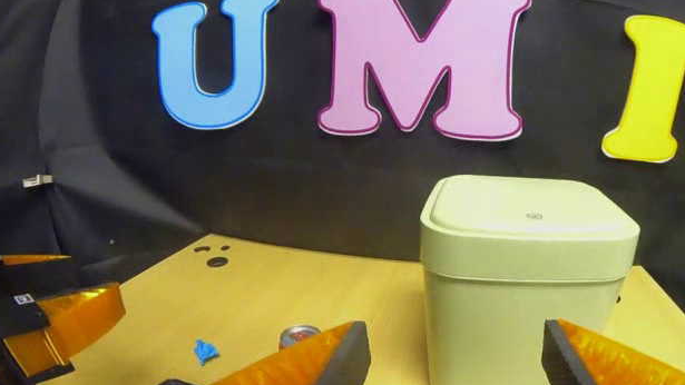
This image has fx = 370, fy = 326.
The bin at [521, 288] is how far from the camera? Reply in plain English.
Around 26.1 centimetres.

Which is nearer in depth, point [264, 87] or the paper scrap at [205, 351]? Reply in plain English.
The paper scrap at [205, 351], by the look of it.

Camera-to-point [549, 244] range? Reply in plain English.
I'd estimate 23.9 centimetres.

